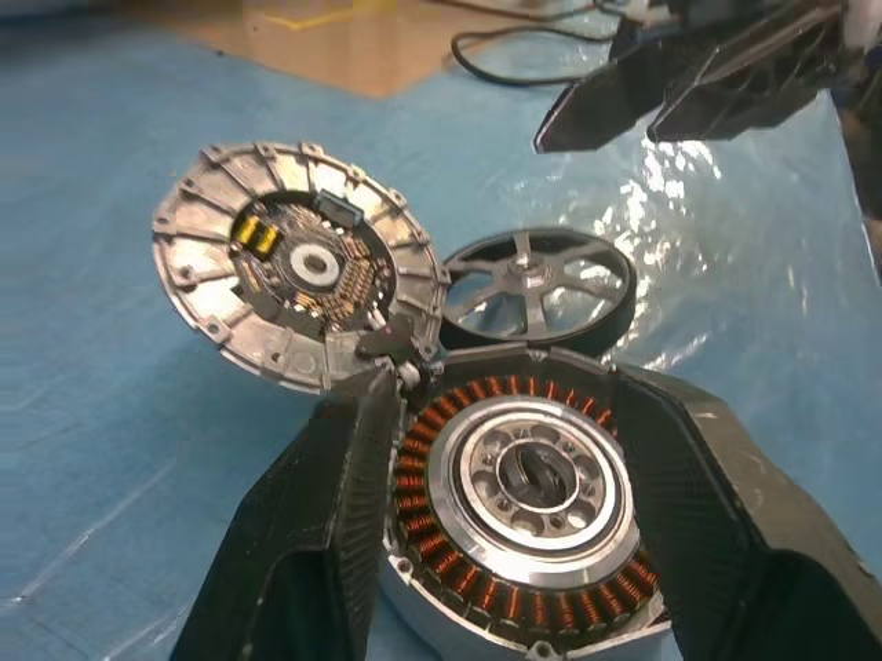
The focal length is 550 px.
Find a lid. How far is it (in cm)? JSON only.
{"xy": [290, 255], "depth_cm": 16.8}
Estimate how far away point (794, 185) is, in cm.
38.3
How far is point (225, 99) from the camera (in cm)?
39.9
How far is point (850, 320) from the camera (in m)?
0.272
